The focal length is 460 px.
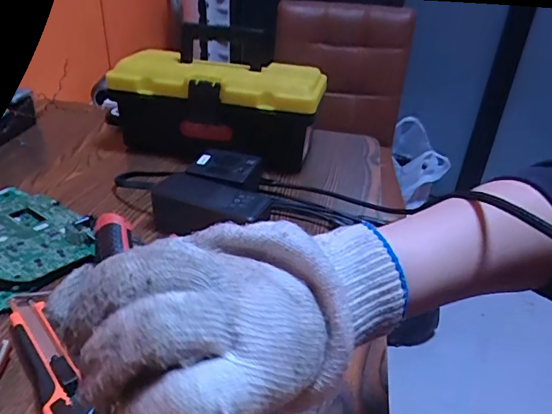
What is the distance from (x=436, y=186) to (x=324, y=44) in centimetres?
74.7

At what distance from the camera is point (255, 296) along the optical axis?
178mm

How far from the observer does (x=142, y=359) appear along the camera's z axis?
147mm

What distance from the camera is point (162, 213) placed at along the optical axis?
528mm

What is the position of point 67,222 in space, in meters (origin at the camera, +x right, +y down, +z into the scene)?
(-0.232, 0.018, 0.511)

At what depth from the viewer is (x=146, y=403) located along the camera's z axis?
147mm

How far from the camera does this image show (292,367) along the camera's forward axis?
0.570 feet

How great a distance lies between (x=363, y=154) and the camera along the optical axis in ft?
2.447

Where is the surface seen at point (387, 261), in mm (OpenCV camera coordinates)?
(56, 28, 231)

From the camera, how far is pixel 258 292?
0.590 feet

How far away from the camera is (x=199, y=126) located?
0.659 m

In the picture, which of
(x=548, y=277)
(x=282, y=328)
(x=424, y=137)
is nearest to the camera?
(x=282, y=328)

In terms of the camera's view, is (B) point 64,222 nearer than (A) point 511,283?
No

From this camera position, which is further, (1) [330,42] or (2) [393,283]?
(1) [330,42]

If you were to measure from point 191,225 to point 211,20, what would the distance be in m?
1.256

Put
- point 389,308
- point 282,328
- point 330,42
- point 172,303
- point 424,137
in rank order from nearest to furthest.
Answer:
point 172,303 → point 282,328 → point 389,308 → point 330,42 → point 424,137

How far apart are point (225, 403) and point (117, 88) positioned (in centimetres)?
59.6

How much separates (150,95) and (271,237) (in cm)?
49.9

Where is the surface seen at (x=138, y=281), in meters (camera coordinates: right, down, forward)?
(-0.049, 0.026, 0.163)

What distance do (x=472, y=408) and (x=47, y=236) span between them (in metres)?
1.022

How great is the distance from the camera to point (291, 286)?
0.196 metres

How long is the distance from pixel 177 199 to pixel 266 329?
0.358m

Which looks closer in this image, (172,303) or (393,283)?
(172,303)
